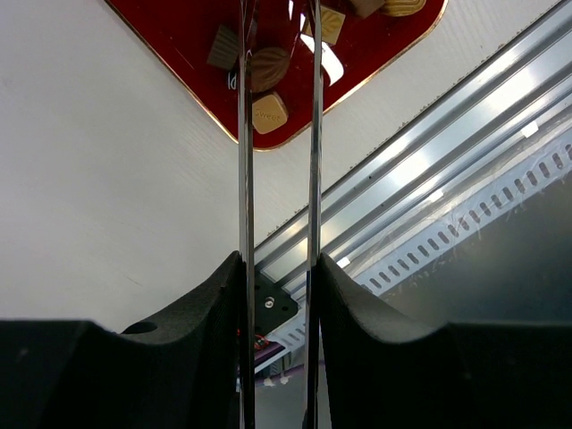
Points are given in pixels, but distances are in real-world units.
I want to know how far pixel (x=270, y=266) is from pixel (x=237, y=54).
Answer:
18.8 cm
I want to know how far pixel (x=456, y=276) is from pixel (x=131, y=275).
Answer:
31.7 cm
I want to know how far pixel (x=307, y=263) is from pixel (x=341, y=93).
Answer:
14.8 cm
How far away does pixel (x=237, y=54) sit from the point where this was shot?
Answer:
22.0 cm
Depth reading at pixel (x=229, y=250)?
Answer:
32.0 cm
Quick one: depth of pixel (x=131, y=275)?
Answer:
33.0 cm
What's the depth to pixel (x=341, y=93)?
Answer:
23.6 cm
